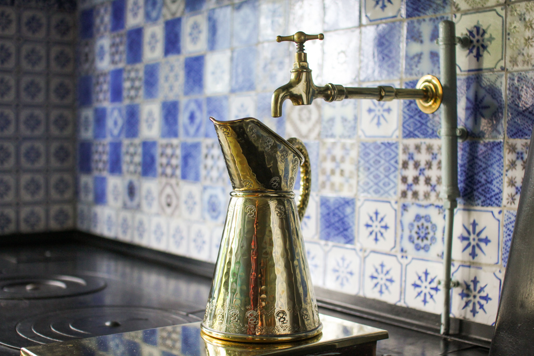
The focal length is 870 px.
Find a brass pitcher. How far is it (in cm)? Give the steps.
Position in the image: (261, 240)
Edges: (258, 120), (263, 341)
Span in pixels = √((263 − 258)² + (341 − 120)²) = 221 px
True span ≈ 34.9 cm
Depth = focal length × true span / span in pixels = 870 × 34.9 / 221 = 137.4 cm
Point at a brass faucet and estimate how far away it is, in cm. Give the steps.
Position in the image: (338, 92)
Edges: (290, 79), (442, 97)
Span in pixels = √((442 − 290)² + (97 − 79)²) = 153 px
True span ≈ 25.8 cm
Depth = focal length × true span / span in pixels = 870 × 25.8 / 153 = 146.7 cm
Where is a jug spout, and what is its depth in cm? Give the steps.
Position in the image: (257, 156)
Edges: (210, 118), (294, 183)
Span in pixels = √((294 − 210)² + (183 − 118)²) = 106 px
True span ≈ 16.8 cm
Depth = focal length × true span / span in pixels = 870 × 16.8 / 106 = 137.9 cm
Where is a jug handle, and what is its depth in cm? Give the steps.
Position in the image: (303, 176)
Edges: (299, 139), (301, 220)
Span in pixels = √((301 − 299)² + (220 − 139)²) = 81 px
True span ≈ 13.9 cm
Depth = focal length × true span / span in pixels = 870 × 13.9 / 81 = 149.3 cm
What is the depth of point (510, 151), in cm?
153.4
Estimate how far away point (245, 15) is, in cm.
207.0
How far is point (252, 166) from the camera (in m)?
1.365
